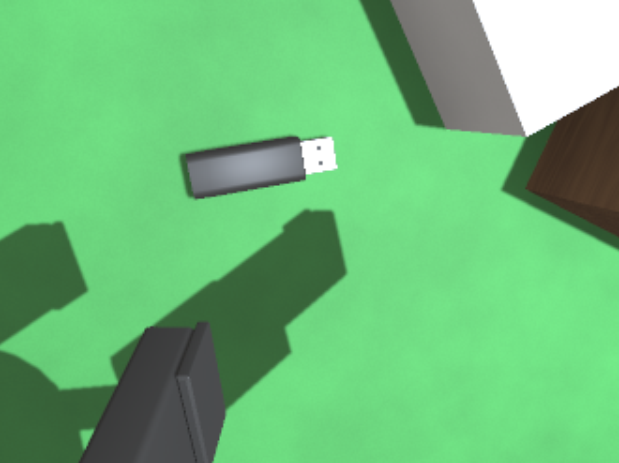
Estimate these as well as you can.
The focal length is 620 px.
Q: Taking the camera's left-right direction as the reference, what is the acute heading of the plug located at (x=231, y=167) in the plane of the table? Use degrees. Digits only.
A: 9
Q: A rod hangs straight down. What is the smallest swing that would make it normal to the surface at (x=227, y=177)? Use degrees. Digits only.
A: 1
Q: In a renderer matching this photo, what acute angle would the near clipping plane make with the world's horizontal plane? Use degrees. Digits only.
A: 16
